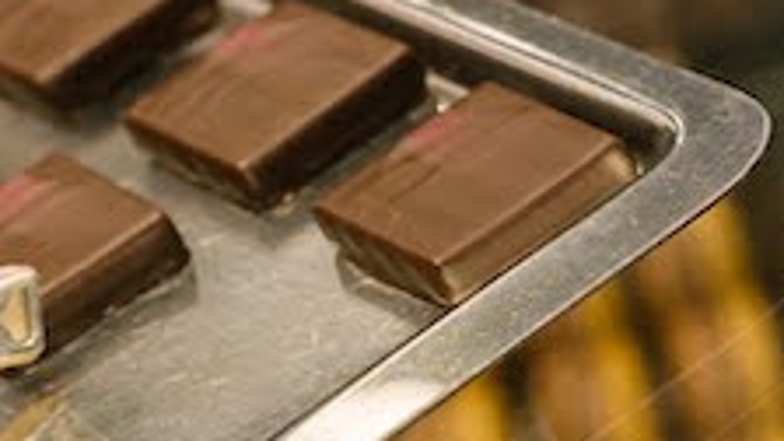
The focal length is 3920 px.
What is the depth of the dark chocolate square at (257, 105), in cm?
57.5
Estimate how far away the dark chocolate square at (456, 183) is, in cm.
55.0
